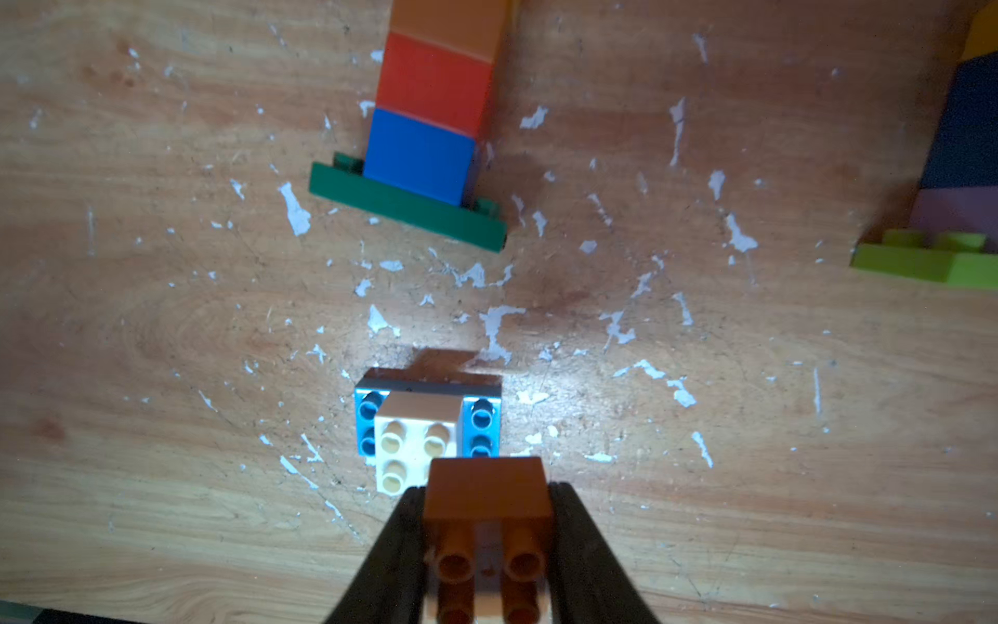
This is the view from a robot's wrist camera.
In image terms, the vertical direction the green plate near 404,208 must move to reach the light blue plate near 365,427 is down.
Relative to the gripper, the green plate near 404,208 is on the left.
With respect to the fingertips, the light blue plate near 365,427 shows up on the left side of the frame.
